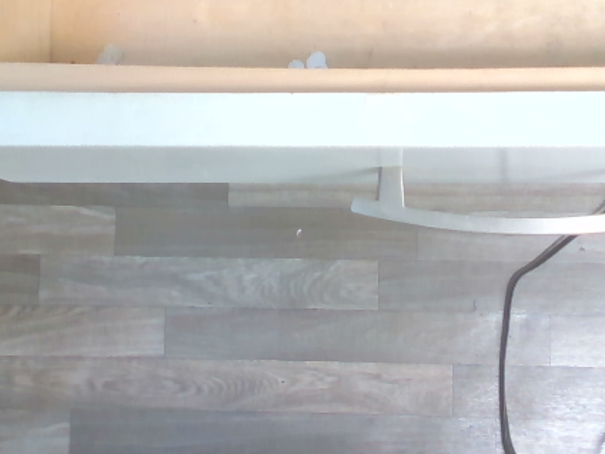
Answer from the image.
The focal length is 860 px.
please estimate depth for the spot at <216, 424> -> 44.4 inches
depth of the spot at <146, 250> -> 44.6 inches
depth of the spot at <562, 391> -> 44.4 inches
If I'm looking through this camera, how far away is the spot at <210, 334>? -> 44.5 inches
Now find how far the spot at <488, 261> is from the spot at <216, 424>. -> 16.2 inches
